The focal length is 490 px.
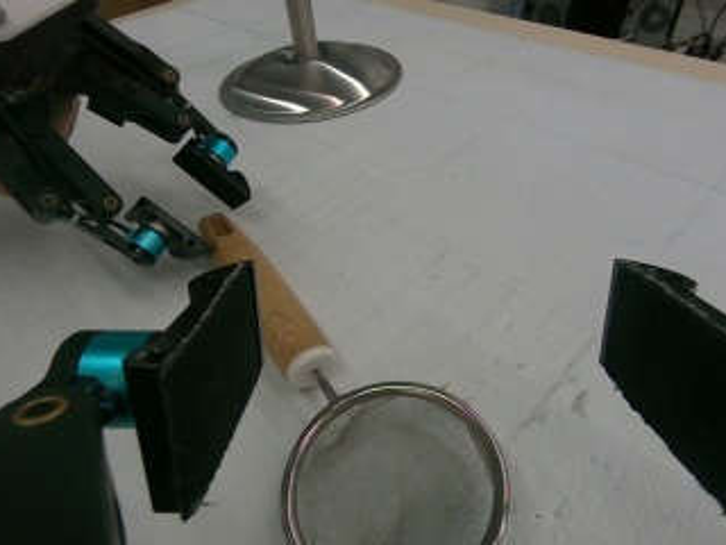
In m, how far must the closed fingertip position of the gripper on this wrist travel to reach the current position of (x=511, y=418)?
0.088

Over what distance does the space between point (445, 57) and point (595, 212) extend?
227mm

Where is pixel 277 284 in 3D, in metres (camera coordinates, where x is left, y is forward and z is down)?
(0.035, 0.209, 0.005)

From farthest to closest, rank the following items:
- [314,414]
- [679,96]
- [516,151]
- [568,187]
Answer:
[679,96] → [516,151] → [568,187] → [314,414]

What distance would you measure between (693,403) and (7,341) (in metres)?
0.262

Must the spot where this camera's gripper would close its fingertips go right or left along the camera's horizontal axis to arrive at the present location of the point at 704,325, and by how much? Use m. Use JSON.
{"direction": "right", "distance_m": 0.040}

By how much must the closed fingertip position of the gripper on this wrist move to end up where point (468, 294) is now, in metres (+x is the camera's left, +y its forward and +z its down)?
(-0.035, 0.109, 0.003)

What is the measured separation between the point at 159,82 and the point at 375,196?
122 mm

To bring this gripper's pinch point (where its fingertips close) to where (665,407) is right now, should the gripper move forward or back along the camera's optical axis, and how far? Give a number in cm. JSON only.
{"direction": "back", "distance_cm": 2.9}

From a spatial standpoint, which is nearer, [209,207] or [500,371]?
[500,371]

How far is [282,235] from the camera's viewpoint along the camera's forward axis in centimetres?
26.3

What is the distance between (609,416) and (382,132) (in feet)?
0.750

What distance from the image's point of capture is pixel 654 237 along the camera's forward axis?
0.235m

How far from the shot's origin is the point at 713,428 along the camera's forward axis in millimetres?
73

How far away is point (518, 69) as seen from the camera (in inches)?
15.14

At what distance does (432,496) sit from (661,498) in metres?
0.072

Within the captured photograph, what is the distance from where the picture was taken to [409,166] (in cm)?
29.9

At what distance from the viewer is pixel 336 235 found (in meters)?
0.259

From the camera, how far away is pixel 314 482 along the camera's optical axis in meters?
0.167

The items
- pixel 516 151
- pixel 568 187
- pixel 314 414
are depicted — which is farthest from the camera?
pixel 516 151

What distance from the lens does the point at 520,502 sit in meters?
0.155

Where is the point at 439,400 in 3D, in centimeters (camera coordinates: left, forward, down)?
(-2.7, 17.3, 4.5)

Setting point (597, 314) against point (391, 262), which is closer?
point (597, 314)

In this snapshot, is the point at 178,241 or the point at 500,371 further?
the point at 178,241

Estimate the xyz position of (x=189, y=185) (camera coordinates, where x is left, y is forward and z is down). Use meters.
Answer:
(0.107, 0.308, -0.054)

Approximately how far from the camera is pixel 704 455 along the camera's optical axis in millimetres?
74
